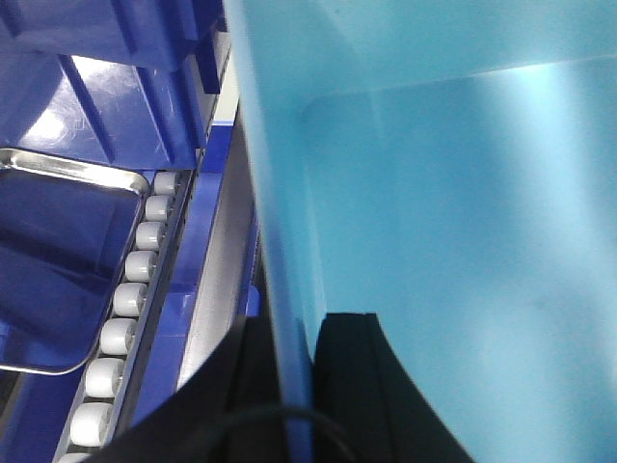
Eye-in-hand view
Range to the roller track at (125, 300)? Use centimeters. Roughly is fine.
About 43 cm
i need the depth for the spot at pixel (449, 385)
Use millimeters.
About 186 mm
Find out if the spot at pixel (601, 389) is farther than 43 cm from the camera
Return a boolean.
False
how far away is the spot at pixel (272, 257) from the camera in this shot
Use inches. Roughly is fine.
About 4 in
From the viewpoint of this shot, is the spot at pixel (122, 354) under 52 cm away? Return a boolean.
True
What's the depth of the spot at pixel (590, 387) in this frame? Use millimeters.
About 186 mm
